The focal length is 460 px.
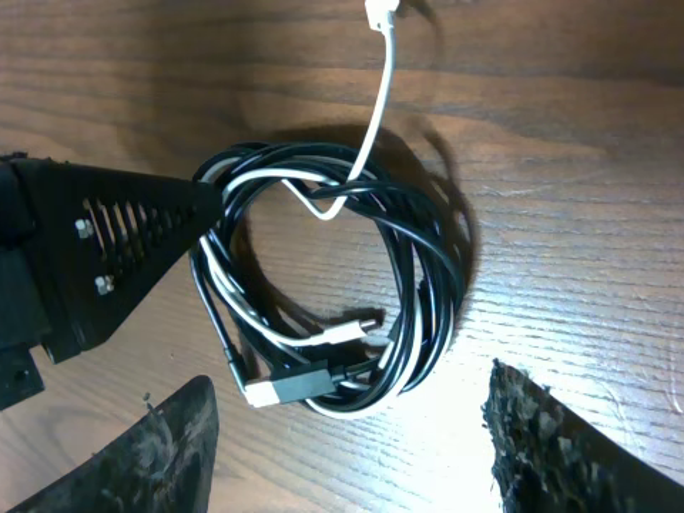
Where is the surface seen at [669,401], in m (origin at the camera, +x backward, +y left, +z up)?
(-0.152, -0.108, -0.048)

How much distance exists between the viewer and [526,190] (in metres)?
0.162

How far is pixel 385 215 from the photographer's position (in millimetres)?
169

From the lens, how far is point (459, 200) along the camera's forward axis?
0.572 ft

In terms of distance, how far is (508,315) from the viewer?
0.173 meters

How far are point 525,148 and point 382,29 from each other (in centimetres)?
6.9

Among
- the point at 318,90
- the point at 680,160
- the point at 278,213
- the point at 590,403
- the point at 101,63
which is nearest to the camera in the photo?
the point at 680,160

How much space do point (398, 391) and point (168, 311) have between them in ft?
0.501

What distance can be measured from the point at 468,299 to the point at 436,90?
80 mm

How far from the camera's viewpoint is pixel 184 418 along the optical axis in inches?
3.22

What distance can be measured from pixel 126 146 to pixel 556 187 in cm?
22.7

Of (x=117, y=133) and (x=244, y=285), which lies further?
(x=117, y=133)

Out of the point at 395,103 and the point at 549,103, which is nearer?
the point at 549,103

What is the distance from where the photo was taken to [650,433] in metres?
0.156

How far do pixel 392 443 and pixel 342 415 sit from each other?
28 millimetres

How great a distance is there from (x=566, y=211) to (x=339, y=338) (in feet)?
0.343

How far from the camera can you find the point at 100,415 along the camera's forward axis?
330 millimetres

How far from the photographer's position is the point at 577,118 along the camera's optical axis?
15.0 centimetres

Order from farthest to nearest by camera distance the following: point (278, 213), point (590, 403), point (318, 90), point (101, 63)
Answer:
point (101, 63) → point (278, 213) → point (318, 90) → point (590, 403)

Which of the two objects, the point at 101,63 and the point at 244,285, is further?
the point at 101,63

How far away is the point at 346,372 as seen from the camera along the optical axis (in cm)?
19.9

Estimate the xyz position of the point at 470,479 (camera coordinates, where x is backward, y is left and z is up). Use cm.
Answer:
(-19.2, -5.4, -9.3)

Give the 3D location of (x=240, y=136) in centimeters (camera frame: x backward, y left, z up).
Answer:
(-22.0, 4.9, 5.7)
